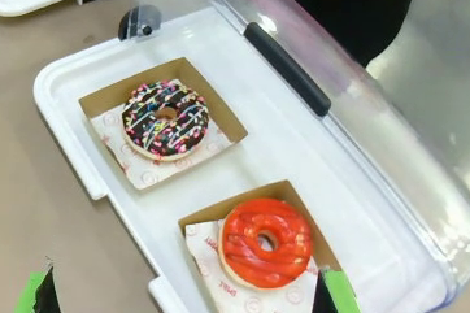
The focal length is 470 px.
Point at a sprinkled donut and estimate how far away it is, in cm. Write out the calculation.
Pixel: (165, 114)
Edges: (122, 120), (208, 120)
Size in the image = 208 − 122 = 86 px
Real size ≈ 9.1 cm
Distance = focal length × real size / size in the image = 470 × 9.1 / 86 = 49.7 cm
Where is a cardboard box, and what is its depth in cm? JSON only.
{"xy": [113, 96], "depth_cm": 52.2}
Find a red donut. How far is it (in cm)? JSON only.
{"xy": [272, 265], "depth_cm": 42.6}
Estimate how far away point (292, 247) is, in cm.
43.6
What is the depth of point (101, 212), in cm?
47.4
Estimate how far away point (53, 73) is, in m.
0.53
